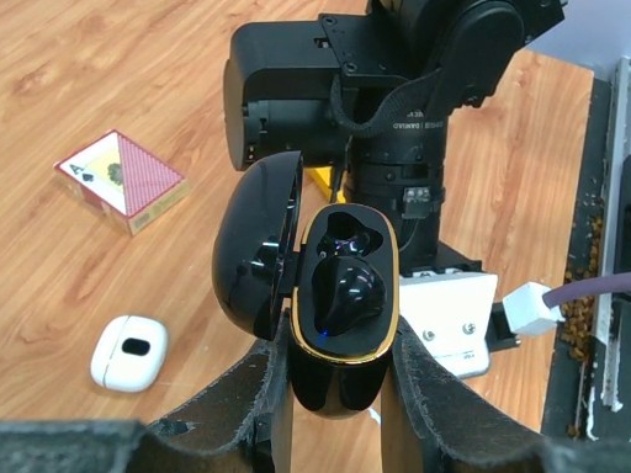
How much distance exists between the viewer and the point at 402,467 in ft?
0.301

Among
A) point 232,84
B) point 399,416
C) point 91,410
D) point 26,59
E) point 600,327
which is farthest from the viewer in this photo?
point 26,59

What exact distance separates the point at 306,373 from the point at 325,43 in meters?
0.188

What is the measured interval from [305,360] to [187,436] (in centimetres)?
4.0

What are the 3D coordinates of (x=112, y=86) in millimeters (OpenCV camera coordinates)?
(-207, -153, 566)

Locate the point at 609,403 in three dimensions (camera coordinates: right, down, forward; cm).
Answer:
(22.9, 13.0, 39.4)

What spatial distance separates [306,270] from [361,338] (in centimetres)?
1.8

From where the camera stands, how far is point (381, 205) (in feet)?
0.950

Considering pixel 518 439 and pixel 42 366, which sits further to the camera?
pixel 42 366

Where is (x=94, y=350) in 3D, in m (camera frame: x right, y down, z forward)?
(-0.159, 0.082, 0.388)

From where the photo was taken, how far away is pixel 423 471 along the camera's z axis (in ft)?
0.232

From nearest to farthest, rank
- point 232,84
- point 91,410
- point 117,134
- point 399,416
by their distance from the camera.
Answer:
1. point 399,416
2. point 232,84
3. point 91,410
4. point 117,134

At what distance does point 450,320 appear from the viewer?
235 mm

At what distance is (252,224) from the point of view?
10.5 cm

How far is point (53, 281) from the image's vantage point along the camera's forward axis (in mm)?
420

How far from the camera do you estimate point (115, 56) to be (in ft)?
1.958

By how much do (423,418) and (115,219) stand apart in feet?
1.373

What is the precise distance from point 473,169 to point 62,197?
1.270 feet

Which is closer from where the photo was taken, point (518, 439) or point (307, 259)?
point (518, 439)

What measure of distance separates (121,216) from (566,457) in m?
0.444

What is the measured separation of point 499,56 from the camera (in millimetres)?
229

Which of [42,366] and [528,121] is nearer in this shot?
[42,366]

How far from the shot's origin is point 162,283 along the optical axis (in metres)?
0.427
